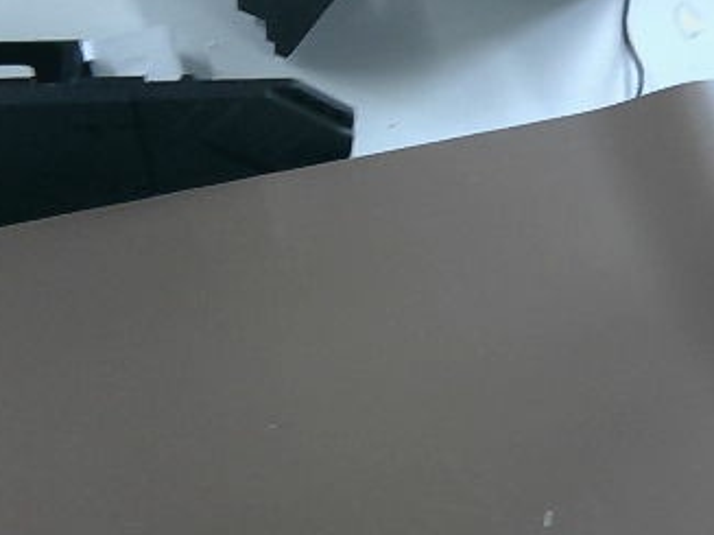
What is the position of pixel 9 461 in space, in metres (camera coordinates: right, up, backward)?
(-0.154, -0.087, -0.480)

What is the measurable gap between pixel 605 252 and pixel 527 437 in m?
0.117

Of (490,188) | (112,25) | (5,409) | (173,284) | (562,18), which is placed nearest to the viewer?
(5,409)

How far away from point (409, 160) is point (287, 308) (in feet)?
0.361

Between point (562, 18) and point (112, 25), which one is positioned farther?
point (562, 18)

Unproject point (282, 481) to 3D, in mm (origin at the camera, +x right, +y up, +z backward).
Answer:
(-34, -100, -489)

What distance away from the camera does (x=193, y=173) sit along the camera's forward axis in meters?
0.535

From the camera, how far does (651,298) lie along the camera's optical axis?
0.547 metres

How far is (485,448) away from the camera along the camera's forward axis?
505mm

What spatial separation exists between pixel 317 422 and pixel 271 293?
0.231 feet

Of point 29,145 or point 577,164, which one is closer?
point 29,145

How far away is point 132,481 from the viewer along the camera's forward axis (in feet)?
1.582

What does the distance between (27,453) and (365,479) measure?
0.153 m

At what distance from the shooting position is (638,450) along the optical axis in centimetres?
51.3

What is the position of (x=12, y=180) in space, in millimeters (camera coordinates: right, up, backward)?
(-165, 43, -510)

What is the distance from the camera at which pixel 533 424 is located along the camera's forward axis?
20.16 inches

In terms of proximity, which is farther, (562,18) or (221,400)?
(562,18)

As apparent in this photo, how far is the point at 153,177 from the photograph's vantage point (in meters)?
0.531

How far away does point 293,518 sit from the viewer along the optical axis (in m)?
0.483

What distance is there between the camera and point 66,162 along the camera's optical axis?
1.680 ft

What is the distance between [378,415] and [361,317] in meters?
0.052

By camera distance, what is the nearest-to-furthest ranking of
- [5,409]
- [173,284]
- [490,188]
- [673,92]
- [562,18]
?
[5,409] → [173,284] → [490,188] → [673,92] → [562,18]

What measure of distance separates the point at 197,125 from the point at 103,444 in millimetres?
158
